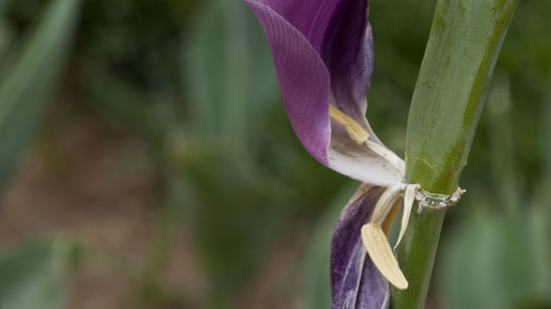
Find the depth of the green stem at (418,258). Spell it out. Ten inches
quick q: the surface at (348,17) under 7.7 inches from the cam? Answer yes or no. No
The surface at (348,17) is how far from the green stem at (418,258)? Spell it out. Two inches
Need depth of the green seed pod from the camera. Spell it out. Ten inches
How far away from the viewer does the surface at (486,22) sit? Spell it out. Ten inches
Range to the surface at (456,31)? Spell it out. Ten inches
